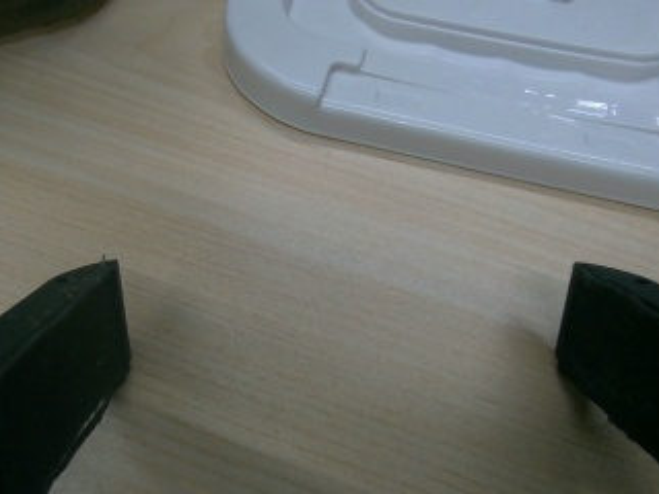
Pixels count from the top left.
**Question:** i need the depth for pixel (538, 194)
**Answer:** 12.1 cm.

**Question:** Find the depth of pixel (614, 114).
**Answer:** 12.2 cm.

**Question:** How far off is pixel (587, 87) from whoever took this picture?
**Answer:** 12.8 cm.

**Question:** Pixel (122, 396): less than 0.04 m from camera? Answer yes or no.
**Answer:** No.

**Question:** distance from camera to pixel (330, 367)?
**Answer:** 9.6 cm.

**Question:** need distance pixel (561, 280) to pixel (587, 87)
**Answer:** 5.8 cm.

